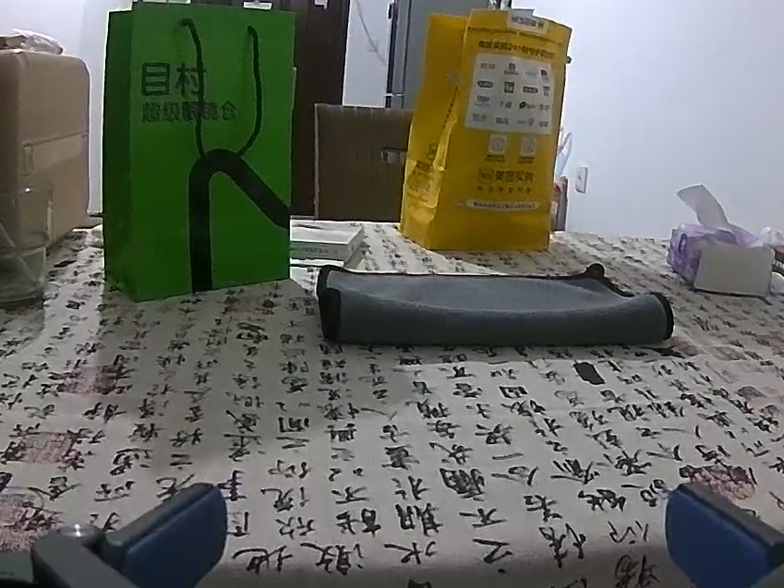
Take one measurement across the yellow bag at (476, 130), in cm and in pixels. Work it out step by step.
Physical size: about 19.2 cm
Edges: (412, 124), (557, 139)
Size in the image = sqrt((557 - 412)^2 + (139 - 124)^2) = 146 px
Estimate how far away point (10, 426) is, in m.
0.34
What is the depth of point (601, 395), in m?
0.47
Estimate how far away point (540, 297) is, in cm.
63.3
